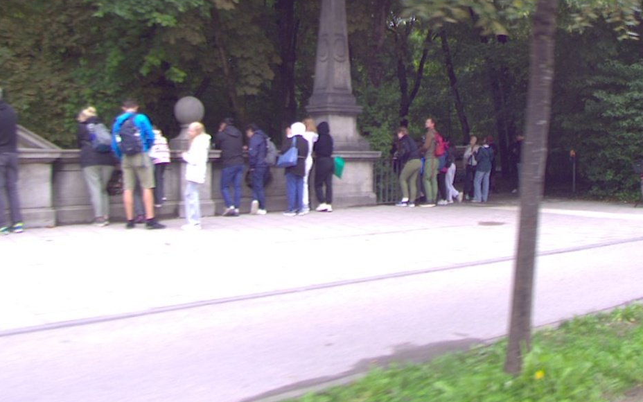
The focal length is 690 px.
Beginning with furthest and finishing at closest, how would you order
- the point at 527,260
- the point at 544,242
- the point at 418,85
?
the point at 418,85 > the point at 544,242 > the point at 527,260

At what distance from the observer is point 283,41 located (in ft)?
55.9

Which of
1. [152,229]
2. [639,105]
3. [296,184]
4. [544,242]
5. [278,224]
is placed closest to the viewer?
[544,242]

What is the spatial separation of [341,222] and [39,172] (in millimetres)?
4431

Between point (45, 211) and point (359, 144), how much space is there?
226 inches

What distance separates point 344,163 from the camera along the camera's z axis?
1305 centimetres

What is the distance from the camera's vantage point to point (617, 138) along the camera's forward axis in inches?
637

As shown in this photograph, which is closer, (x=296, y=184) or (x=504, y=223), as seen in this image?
(x=504, y=223)

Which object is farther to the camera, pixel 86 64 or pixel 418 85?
pixel 418 85

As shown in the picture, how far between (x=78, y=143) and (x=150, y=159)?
3.81ft

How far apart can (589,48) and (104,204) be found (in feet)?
41.3

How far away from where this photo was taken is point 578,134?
18.1m

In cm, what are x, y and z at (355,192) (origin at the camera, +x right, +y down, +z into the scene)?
(67, -16, 1325)

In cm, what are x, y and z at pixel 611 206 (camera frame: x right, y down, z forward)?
(619, 13, 1423)

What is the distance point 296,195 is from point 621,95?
8.88 metres

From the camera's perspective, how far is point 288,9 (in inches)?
665

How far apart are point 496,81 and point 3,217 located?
75.6ft

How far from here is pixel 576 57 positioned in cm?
1739

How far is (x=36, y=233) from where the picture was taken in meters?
9.40

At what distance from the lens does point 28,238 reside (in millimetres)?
9064

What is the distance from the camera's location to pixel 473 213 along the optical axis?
41.7 ft

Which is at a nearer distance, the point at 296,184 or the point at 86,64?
the point at 296,184

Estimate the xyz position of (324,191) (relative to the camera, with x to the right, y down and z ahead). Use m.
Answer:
(0.08, -0.17, 12.81)
